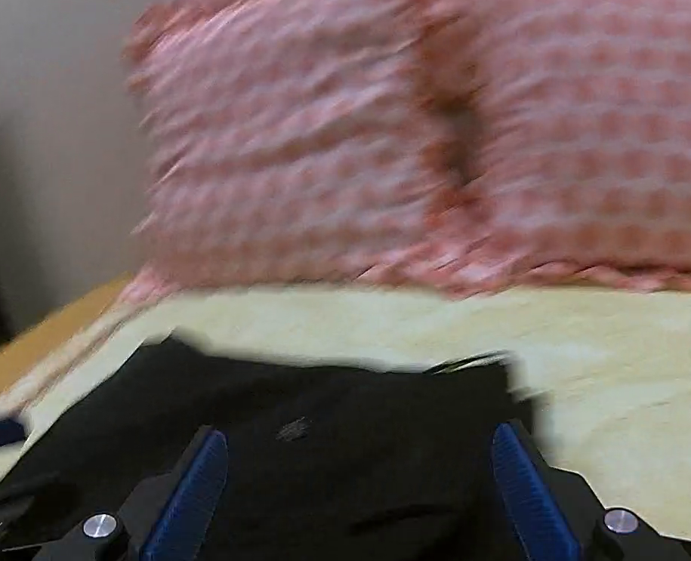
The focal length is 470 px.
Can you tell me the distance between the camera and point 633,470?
0.190 m

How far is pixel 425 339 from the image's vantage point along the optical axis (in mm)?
366

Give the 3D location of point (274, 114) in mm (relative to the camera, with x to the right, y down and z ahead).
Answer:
(-83, -194, 511)

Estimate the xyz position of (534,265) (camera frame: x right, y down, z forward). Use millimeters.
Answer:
(183, -16, 423)

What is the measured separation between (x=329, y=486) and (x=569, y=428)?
0.140m

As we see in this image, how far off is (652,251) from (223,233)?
18.59 inches

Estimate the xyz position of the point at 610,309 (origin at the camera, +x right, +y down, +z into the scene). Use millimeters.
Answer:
(224, 22, 346)

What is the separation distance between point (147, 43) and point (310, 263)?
463 millimetres

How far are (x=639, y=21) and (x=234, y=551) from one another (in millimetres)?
512

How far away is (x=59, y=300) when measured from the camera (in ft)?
3.085

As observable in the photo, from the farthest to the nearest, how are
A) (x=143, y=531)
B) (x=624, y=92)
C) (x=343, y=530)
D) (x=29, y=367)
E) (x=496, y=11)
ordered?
1. (x=29, y=367)
2. (x=496, y=11)
3. (x=624, y=92)
4. (x=343, y=530)
5. (x=143, y=531)

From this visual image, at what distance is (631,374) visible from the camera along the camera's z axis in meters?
0.263

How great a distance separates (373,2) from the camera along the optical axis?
1.501 feet

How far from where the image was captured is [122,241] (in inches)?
31.86

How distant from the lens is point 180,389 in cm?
30.5

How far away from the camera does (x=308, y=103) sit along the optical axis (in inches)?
19.52

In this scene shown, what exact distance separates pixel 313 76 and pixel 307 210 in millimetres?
156

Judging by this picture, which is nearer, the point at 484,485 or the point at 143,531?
the point at 143,531

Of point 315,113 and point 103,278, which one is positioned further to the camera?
point 103,278

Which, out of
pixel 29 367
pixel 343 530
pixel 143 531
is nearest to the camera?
pixel 143 531

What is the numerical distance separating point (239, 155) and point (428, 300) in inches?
11.17

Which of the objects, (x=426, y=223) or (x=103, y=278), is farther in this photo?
(x=103, y=278)

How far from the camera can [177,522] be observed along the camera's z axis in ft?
0.254
